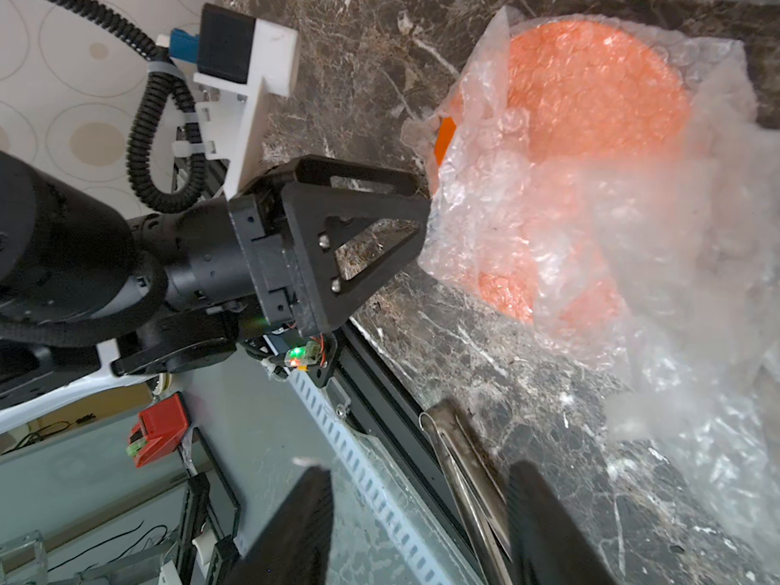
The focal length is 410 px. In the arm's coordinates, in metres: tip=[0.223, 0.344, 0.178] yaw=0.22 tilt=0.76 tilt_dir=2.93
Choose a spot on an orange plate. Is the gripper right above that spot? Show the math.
Orange plate: at (595, 77)
Going straight down, the gripper lands at: (628, 310)
Error right in the picture ≈ -0.017 m
Error up in the picture ≈ 0.109 m
Picture right, in the arm's axes = (cos(yaw), sin(yaw)) = (cos(0.22), sin(0.22)) = (0.976, 0.218)
Picture up, in the arm's axes = (-sin(yaw), cos(yaw)) = (-0.218, 0.976)
Move = error right × picture right + error up × picture up = -0.017 × (0.976, 0.218) + 0.109 × (-0.218, 0.976) = (-0.040, 0.103) m
Goal = tip + move = (0.223, 0.344) + (-0.040, 0.103) = (0.183, 0.447) m
Distance to move = √((-0.040)² + 0.103²) = 0.110 m
Lined up (within 0.02 m)? 0.110 ≥ 0.02, so no
